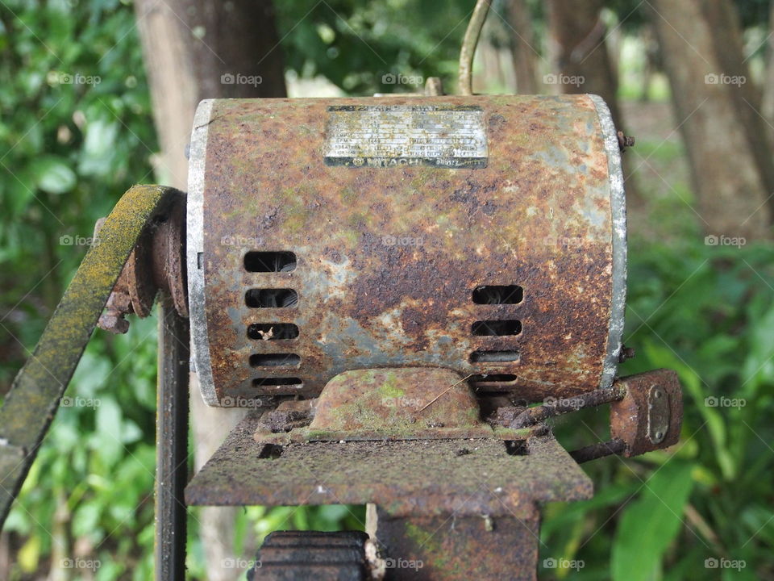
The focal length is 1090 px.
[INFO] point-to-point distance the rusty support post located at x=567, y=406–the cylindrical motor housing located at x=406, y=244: 13 centimetres
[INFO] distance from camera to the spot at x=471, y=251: 58 centimetres
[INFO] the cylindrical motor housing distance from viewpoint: 58 centimetres
